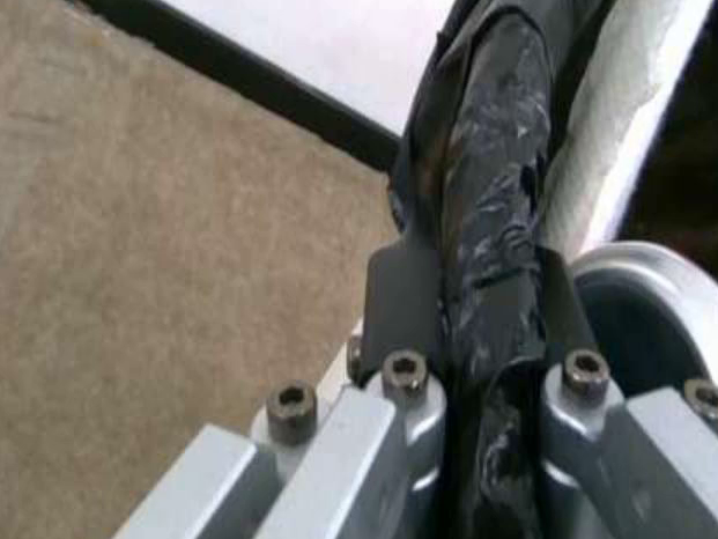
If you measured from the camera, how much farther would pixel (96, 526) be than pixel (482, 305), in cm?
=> 37.6
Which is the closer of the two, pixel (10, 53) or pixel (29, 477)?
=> pixel (29, 477)
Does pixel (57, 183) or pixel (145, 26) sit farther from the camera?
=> pixel (145, 26)
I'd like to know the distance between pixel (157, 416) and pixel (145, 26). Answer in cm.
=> 35.1
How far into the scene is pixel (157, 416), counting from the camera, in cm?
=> 52.1
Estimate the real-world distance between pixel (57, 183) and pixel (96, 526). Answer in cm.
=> 25.0
